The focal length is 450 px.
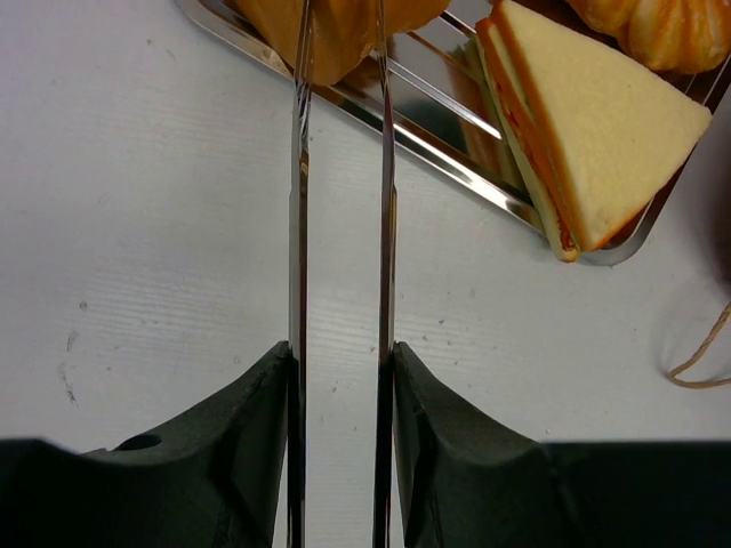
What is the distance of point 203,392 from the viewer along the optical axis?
277mm

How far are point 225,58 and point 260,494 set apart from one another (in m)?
0.24

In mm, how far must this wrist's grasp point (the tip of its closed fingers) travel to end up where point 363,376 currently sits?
153

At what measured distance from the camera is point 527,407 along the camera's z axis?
0.32 meters

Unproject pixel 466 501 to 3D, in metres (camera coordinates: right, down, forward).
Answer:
(0.010, 0.025, 0.049)

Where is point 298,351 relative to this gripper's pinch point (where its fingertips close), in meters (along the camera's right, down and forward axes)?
(-0.039, 0.022, 0.133)

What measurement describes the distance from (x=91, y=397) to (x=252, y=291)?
11.5 cm

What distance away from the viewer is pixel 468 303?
0.996 feet

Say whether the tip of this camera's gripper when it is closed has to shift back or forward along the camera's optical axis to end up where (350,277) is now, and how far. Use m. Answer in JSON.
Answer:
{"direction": "forward", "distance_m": 0.137}

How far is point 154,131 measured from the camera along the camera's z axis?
25.2cm

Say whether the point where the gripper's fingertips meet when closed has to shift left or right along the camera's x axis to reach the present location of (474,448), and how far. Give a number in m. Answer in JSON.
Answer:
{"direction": "right", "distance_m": 0.025}

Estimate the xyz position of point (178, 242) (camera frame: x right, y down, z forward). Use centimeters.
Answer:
(-11.5, -2.1, 26.2)

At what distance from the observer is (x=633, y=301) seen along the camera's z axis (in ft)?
1.08

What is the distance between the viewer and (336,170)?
0.900 ft

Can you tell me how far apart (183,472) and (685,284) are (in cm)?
38.7

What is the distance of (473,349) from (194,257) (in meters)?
0.19

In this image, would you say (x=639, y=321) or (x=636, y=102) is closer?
(x=636, y=102)

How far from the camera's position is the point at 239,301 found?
10.78 inches

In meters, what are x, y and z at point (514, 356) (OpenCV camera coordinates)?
(0.101, 0.056, 0.316)

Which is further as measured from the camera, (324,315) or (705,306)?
(705,306)

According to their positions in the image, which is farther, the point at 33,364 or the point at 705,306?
the point at 705,306

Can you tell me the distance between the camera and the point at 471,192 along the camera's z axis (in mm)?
293

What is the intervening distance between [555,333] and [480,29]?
20.7 centimetres

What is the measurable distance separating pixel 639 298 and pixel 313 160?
25.8 centimetres

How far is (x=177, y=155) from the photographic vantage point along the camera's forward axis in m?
0.26
